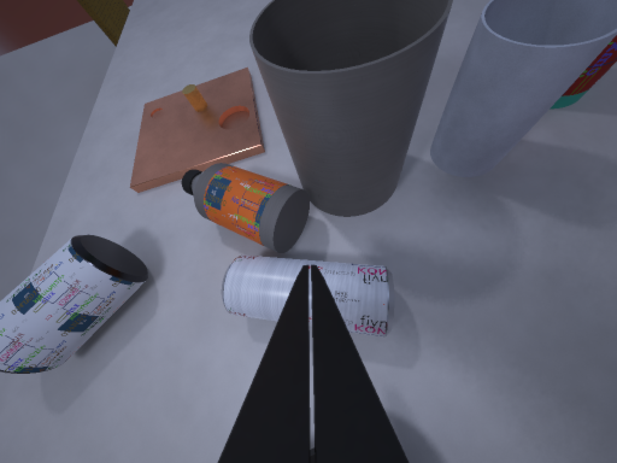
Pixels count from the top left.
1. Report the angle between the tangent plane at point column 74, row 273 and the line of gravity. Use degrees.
59°.
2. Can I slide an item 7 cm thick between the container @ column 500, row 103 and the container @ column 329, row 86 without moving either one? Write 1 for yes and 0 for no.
0
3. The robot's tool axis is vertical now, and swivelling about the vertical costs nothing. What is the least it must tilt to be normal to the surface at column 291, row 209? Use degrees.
90°.
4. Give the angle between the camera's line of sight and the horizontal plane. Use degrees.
64°.
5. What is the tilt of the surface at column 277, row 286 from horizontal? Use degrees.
4°.
